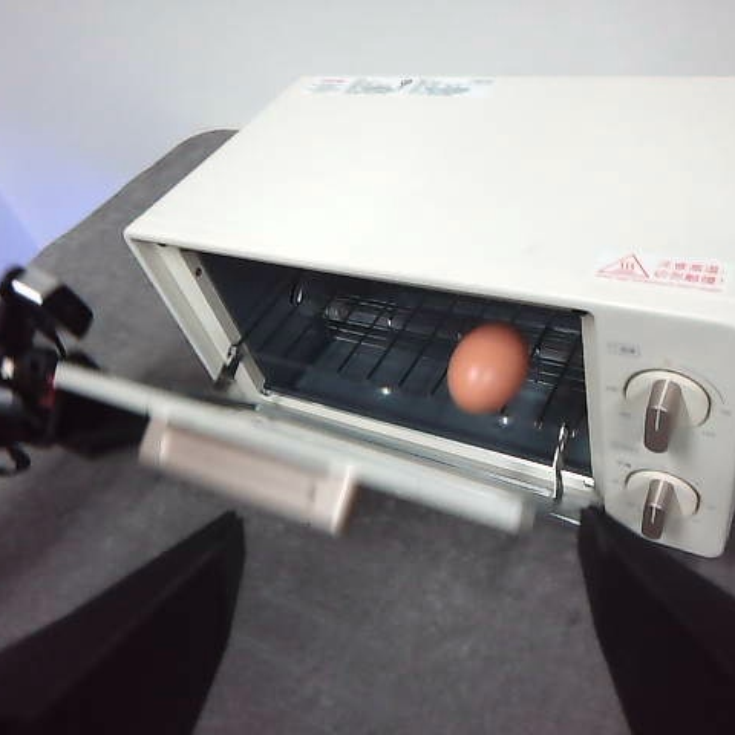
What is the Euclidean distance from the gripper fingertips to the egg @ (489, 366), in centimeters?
27.2
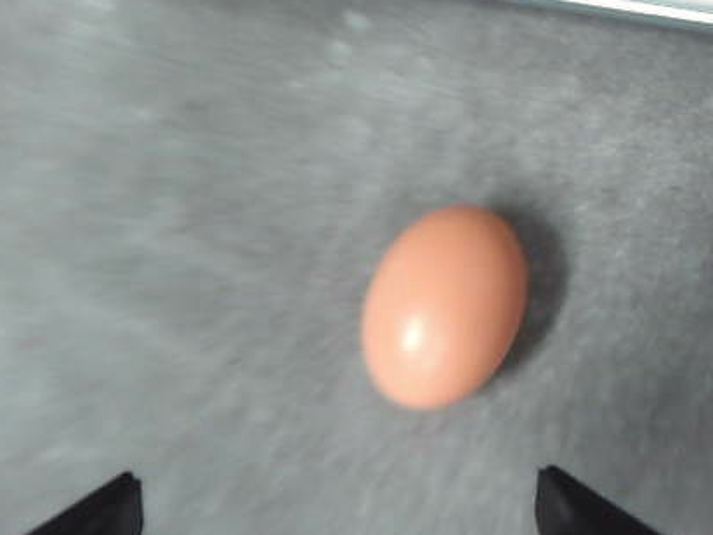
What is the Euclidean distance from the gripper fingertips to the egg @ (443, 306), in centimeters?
9.4
